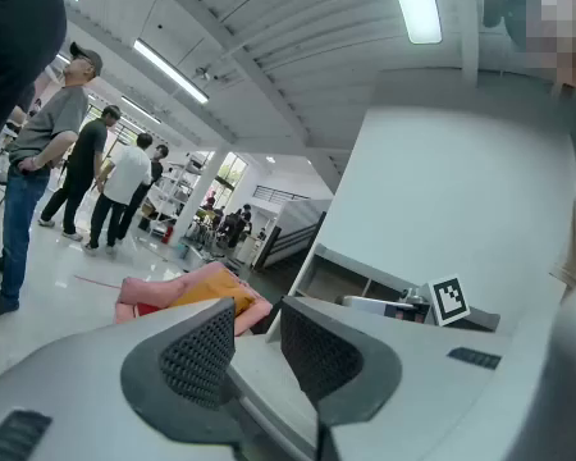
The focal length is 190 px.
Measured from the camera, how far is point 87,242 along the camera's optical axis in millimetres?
1758

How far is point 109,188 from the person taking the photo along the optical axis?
64.20 inches

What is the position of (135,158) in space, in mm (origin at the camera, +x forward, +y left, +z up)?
(1687, 1738, 795)

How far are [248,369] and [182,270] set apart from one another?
2862 mm

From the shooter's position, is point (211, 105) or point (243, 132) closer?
point (211, 105)

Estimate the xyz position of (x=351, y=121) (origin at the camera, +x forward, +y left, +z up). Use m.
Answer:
(2.103, -0.809, 1.302)

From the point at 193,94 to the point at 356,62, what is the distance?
202.4cm

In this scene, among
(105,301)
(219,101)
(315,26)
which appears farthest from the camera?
(219,101)

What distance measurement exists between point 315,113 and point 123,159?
7.961 ft

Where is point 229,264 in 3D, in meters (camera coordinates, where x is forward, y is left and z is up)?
(3.856, 1.178, -0.719)

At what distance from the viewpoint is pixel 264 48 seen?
144.3 cm

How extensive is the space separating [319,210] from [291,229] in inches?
55.05

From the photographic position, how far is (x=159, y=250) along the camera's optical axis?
3.23m

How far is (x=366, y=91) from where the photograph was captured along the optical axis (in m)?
1.60

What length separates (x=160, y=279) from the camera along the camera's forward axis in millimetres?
2335

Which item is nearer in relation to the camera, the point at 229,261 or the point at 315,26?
the point at 315,26

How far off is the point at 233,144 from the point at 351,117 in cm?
282.0

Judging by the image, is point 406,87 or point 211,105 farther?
point 211,105

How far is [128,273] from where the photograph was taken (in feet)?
6.32

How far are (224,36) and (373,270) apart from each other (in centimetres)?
238.3

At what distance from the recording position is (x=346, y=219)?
1.15 metres

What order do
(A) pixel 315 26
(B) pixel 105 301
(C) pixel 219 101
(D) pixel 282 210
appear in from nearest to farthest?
(A) pixel 315 26 < (B) pixel 105 301 < (C) pixel 219 101 < (D) pixel 282 210

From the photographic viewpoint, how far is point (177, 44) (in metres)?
1.54
